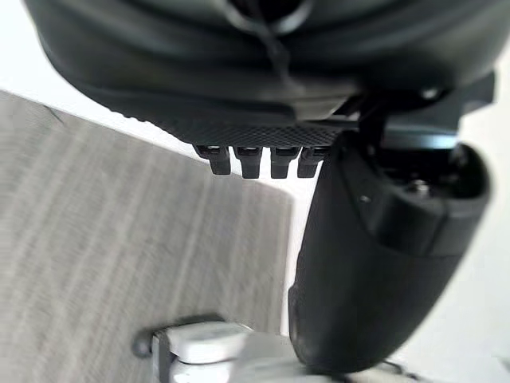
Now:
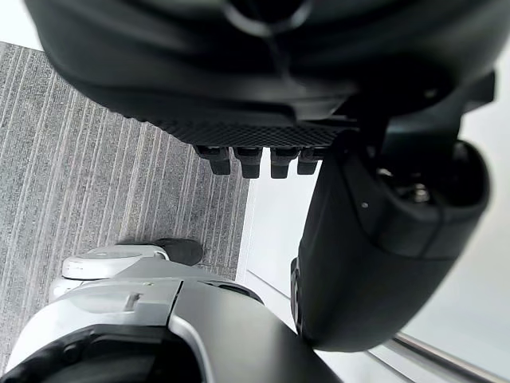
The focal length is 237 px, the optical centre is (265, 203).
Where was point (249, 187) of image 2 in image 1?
[288, 258]
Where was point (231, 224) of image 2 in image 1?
[273, 295]
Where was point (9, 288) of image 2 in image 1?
[46, 362]
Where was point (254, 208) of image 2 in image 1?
hidden
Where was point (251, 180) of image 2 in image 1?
[291, 252]
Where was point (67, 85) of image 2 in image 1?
[143, 163]
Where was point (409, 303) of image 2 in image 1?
on the gripper
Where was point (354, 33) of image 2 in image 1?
on the gripper
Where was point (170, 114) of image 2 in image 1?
on the gripper
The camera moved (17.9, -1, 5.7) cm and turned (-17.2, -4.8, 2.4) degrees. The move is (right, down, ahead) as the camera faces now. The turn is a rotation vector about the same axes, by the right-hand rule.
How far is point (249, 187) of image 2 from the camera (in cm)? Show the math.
In image 1: (288, 258)
Lens distortion: small
With the camera's turn undone = (288, 258) rotated by (17.2, 4.8, -2.4) degrees = (308, 185)
Disparity in x = 308 − 249 = 59 px
Pixels from centre = 308 − 265 = 43 px
Depth = (focal length × move right − pixels from centre × move ahead) ÷ disparity = (237 × 17.9 − 43 × 5.7) ÷ 59 = (4242.3 − 245.1) ÷ 59 = 3997.2 ÷ 59 = 67.7 cm
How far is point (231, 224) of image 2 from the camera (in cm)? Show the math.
In image 1: (273, 295)
Lens distortion: small
With the camera's turn undone = (273, 295) rotated by (17.2, 4.8, -2.4) degrees = (294, 219)
Disparity in x = 294 − 231 = 63 px
Pixels from centre = 294 − 265 = 29 px
Depth = (focal length × move right − pixels from centre × move ahead) ÷ disparity = (237 × 17.9 − 29 × 5.7) ÷ 63 = (4242.3 − 165.3) ÷ 63 = 4077 ÷ 63 = 64.7 cm
